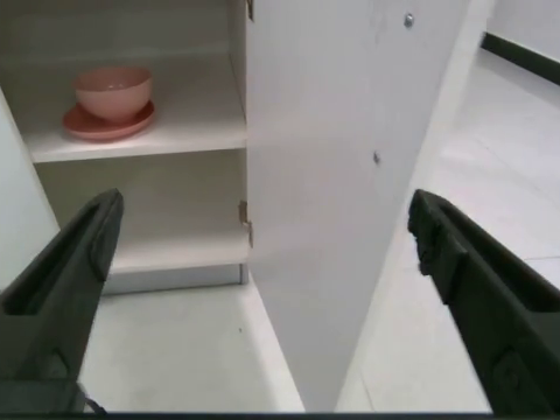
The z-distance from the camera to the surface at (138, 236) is 0.843 meters.
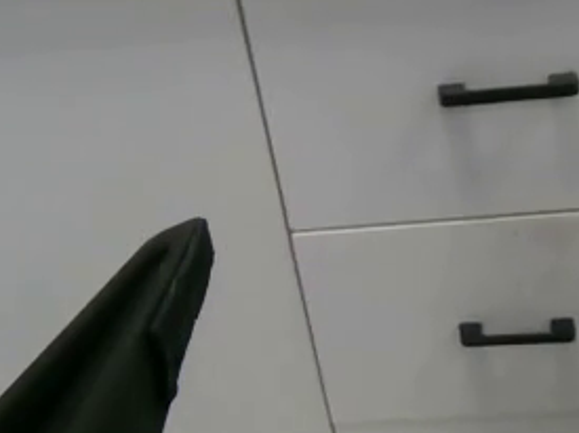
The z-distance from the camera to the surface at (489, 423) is 0.638 meters.
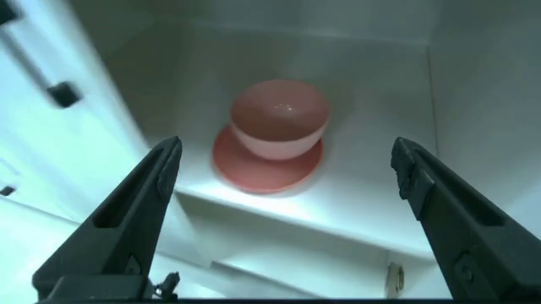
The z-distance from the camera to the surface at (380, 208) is 0.339 meters.
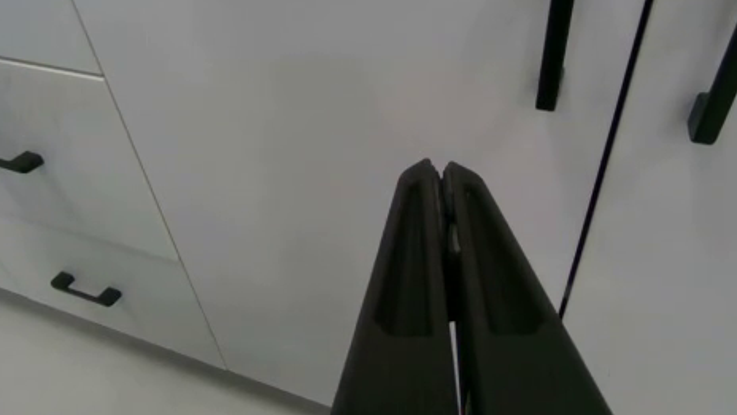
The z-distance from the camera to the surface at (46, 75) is 0.457 meters.
